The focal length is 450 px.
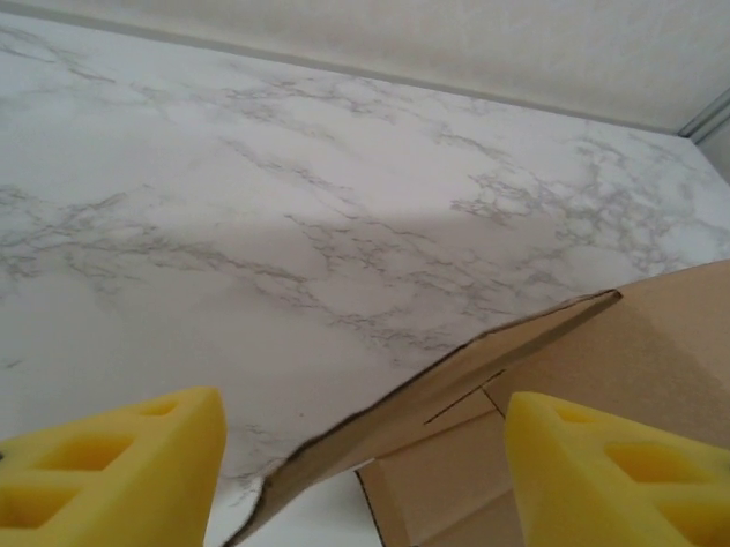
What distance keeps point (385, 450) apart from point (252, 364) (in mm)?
90

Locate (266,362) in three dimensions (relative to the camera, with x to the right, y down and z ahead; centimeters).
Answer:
(-5.7, 5.2, 26.1)

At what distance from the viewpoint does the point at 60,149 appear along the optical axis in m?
0.285

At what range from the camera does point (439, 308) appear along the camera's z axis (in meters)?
0.333

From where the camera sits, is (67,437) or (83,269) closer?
(67,437)

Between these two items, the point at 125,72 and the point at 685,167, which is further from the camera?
the point at 685,167

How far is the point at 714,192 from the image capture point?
0.648 meters

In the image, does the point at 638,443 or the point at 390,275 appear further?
the point at 390,275

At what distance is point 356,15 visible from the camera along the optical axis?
445 mm

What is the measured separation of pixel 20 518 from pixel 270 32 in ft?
1.523

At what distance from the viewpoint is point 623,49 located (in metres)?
0.574

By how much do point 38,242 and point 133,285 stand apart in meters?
0.056

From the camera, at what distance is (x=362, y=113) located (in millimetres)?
427

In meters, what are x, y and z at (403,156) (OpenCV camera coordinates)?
(0.035, -0.107, 0.414)

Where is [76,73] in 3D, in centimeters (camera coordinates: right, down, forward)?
(-20.9, -14.5, 32.3)

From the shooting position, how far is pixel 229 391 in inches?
9.61

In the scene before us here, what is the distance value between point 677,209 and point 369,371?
51.0cm

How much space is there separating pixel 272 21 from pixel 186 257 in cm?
27.7

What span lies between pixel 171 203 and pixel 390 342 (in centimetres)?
17.1

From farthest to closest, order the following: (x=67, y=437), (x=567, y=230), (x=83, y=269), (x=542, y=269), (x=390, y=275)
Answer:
(x=567, y=230), (x=542, y=269), (x=390, y=275), (x=83, y=269), (x=67, y=437)

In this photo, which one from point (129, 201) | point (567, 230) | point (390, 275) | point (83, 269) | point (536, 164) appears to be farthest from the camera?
point (536, 164)

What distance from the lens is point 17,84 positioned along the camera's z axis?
299 millimetres

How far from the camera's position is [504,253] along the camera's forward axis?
0.395m
